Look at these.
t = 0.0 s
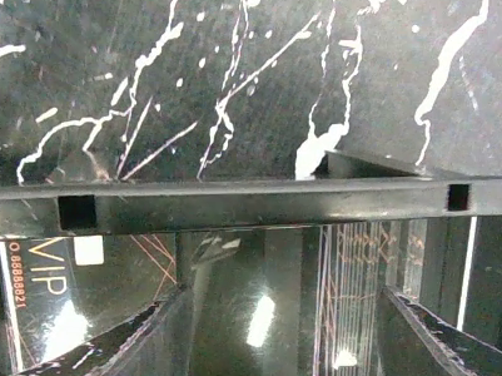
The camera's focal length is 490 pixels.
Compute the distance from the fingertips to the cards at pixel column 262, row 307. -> 24 mm
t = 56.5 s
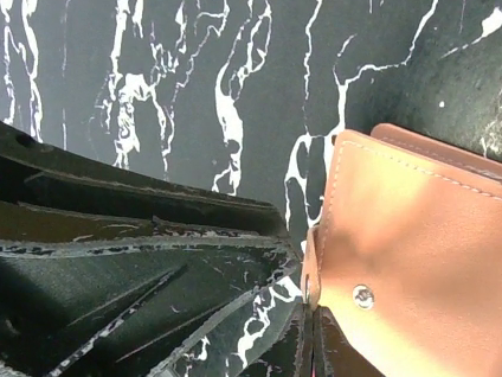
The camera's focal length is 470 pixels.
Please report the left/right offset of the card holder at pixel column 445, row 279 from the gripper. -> Right by 39 mm
